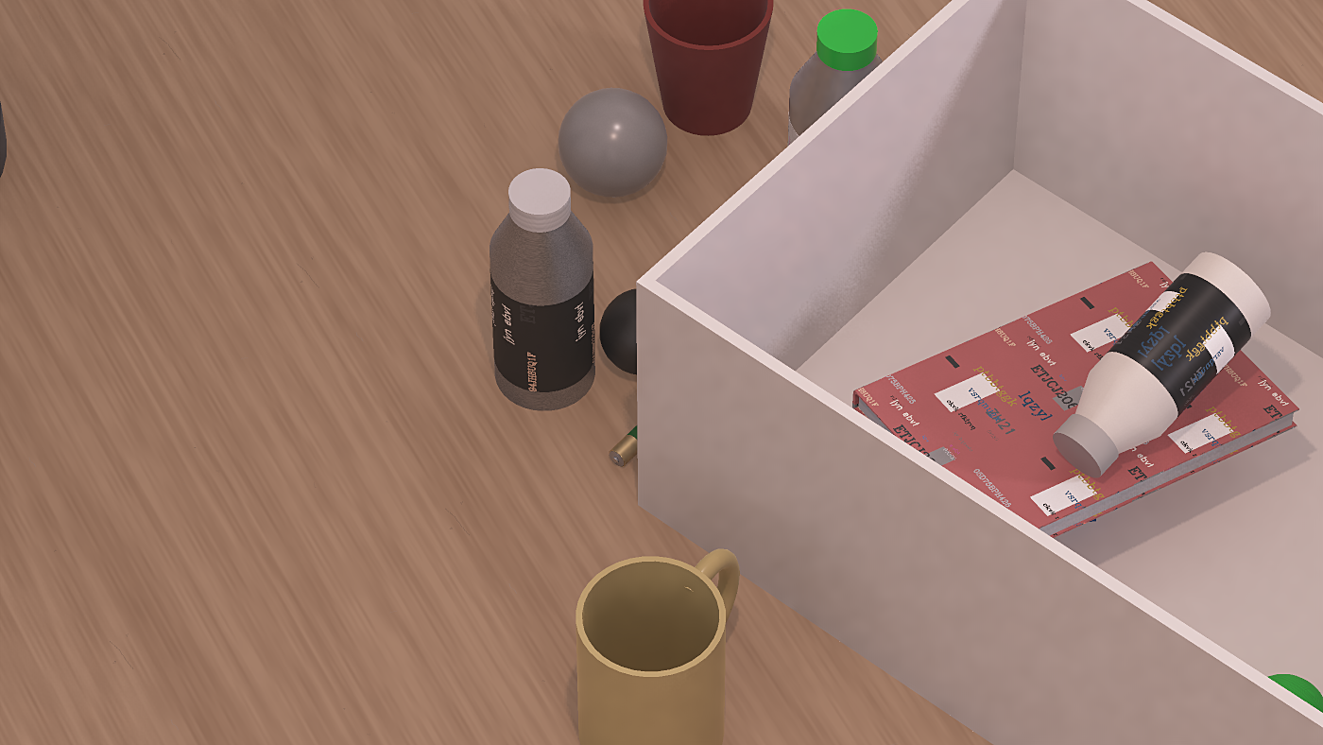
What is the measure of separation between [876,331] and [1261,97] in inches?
9.43

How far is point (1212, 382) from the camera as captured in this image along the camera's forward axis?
2.380 m

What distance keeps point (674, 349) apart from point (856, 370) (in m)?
0.192

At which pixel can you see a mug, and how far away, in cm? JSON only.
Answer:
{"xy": [655, 651], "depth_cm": 232.8}

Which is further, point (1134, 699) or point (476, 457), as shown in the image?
point (476, 457)

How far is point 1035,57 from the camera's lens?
2.473 meters

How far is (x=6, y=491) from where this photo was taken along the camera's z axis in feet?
7.925

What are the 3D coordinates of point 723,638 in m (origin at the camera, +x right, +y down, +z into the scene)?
(0.029, 0.123, 2.251)

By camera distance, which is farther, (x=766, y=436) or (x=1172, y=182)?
(x=1172, y=182)

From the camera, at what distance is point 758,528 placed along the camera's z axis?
234.3 centimetres

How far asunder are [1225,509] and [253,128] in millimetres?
556

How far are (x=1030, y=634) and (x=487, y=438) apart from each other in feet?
1.110

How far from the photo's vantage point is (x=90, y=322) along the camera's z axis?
248.5cm

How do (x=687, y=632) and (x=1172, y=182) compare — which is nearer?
(x=687, y=632)

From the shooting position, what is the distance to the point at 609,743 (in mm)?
2282

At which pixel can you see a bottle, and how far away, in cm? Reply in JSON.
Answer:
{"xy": [542, 296], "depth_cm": 237.9}

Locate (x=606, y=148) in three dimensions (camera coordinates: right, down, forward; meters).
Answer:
(-0.028, -0.114, 2.497)

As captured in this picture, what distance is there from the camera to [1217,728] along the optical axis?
7.134 ft

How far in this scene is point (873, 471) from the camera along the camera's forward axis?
2.238m
